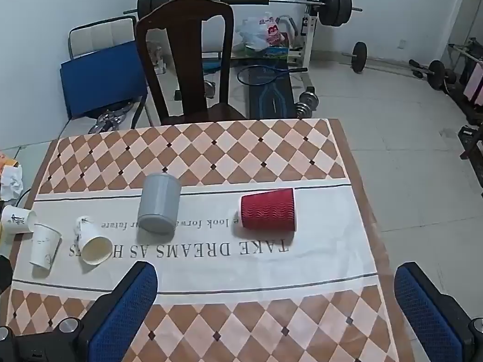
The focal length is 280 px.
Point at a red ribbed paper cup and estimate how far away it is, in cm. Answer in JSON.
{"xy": [268, 210], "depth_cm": 52.3}
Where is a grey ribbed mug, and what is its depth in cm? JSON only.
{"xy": [158, 203], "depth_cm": 50.0}
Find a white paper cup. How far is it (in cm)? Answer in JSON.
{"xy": [93, 242], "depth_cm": 46.2}
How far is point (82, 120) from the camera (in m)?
1.176
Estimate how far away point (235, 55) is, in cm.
204.4
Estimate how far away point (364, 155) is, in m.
1.746
